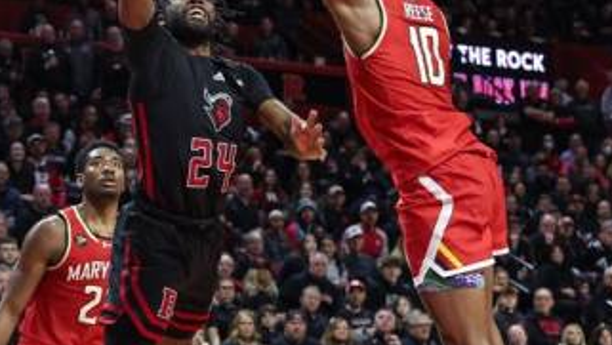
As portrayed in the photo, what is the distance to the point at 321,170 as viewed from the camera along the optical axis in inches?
748

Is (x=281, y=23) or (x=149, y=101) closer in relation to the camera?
(x=149, y=101)

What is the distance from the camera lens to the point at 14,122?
1615cm

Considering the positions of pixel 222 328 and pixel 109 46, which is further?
pixel 109 46

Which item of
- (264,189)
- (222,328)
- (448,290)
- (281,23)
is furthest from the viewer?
(281,23)

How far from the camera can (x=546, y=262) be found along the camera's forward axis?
697 inches

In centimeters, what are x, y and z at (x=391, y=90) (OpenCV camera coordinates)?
(29, -28, 537)

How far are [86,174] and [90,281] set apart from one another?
0.47 metres

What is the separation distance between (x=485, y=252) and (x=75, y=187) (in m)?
11.1

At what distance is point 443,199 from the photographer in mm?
5282

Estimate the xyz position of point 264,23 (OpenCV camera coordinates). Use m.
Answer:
(-0.57, -2.01, 21.36)

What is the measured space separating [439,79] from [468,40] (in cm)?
1760

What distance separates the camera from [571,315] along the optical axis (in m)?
17.0

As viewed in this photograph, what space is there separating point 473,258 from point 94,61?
13.5 m

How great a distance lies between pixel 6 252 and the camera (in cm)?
1294

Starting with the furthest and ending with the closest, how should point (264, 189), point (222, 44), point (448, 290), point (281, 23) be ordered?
1. point (281, 23)
2. point (264, 189)
3. point (222, 44)
4. point (448, 290)

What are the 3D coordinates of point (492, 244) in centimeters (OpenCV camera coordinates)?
(64, 25, 534)

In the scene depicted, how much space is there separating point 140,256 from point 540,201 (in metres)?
14.1

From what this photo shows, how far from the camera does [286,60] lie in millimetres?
21435

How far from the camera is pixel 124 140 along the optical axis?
55.7 ft

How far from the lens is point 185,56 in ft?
19.0

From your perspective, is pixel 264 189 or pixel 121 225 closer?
pixel 121 225

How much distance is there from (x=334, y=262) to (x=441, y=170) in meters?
10.6
